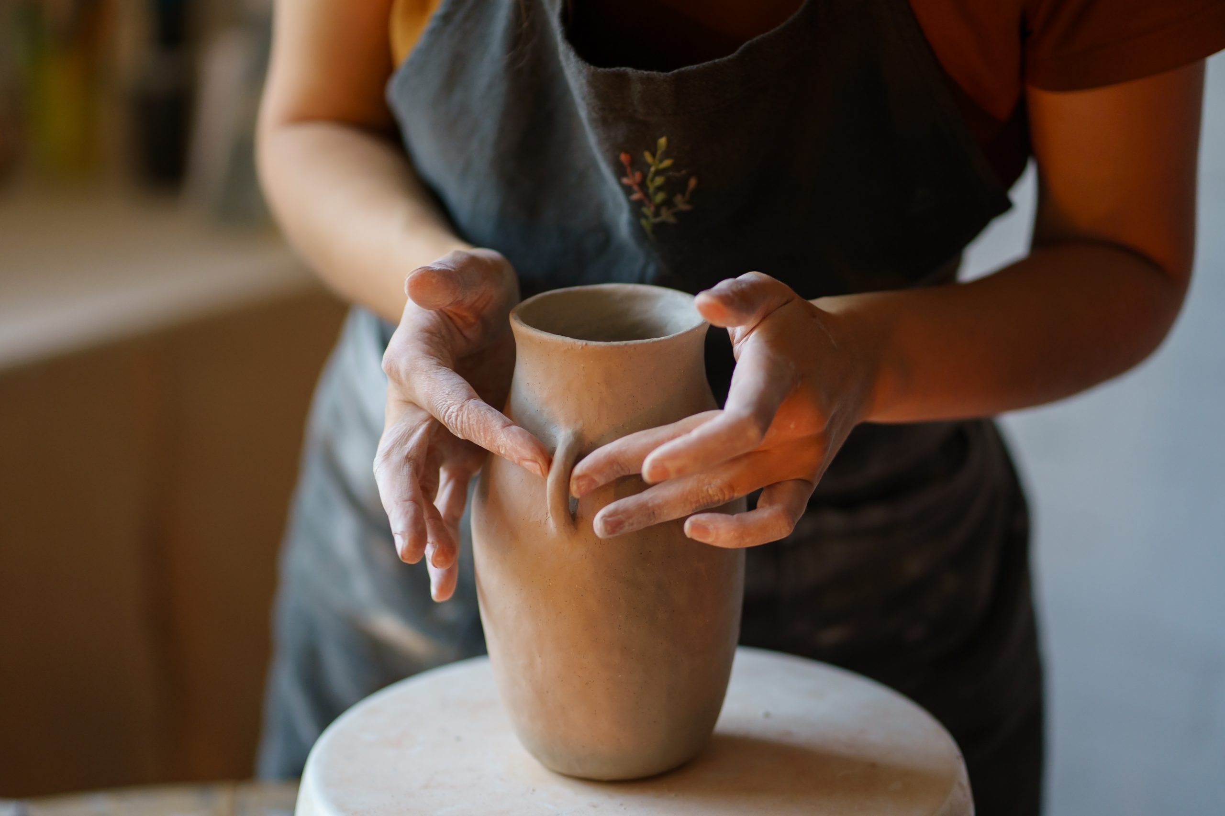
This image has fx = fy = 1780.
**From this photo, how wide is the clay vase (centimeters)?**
Maybe 12.6 cm.

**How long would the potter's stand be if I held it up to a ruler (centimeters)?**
Around 32.0 cm, longest side.

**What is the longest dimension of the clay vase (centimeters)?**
About 23.2 cm, I think.

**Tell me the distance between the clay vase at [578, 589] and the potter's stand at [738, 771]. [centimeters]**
Estimated: 13.1 cm.

